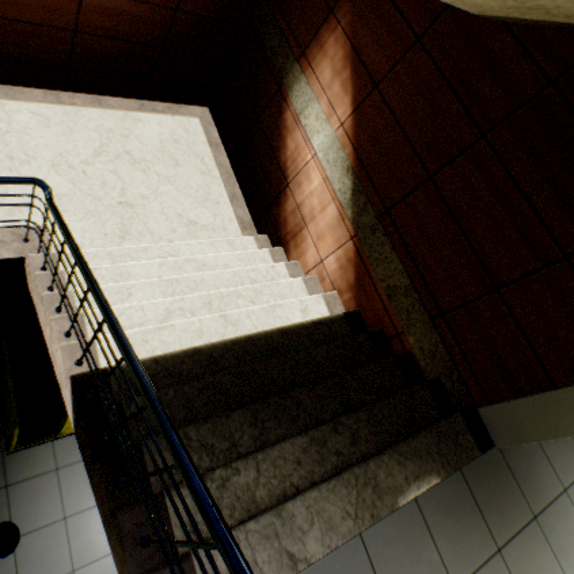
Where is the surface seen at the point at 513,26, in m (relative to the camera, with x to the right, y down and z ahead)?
(1.52, -1.77, 2.95)

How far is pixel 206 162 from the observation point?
561cm

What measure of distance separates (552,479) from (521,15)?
3.34 meters

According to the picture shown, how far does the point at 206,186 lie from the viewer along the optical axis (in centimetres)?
543

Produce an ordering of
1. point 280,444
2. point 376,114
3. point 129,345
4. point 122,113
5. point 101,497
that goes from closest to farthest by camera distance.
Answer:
point 129,345 → point 101,497 → point 280,444 → point 376,114 → point 122,113

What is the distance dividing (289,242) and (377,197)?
1.36m

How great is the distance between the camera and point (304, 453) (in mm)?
2831

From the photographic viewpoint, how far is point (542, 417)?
3.25 metres

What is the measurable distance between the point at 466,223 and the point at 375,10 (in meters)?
2.05

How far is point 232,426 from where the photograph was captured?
111 inches

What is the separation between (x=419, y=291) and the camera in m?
3.85

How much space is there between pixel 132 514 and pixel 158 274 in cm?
238

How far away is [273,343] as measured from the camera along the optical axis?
12.1ft

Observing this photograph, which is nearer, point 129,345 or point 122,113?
point 129,345

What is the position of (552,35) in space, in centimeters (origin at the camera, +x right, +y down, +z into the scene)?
(167, -160, 280)

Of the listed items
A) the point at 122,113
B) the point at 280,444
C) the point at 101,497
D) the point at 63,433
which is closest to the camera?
the point at 101,497

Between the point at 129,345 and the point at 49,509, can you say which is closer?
the point at 129,345

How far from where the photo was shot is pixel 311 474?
9.19 ft

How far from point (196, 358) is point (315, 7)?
3657mm

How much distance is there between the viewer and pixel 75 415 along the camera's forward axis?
108 inches

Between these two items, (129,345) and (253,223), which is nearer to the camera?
(129,345)

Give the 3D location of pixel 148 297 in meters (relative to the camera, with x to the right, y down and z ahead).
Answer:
(-1.25, 0.09, 3.81)

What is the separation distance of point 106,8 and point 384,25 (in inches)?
111
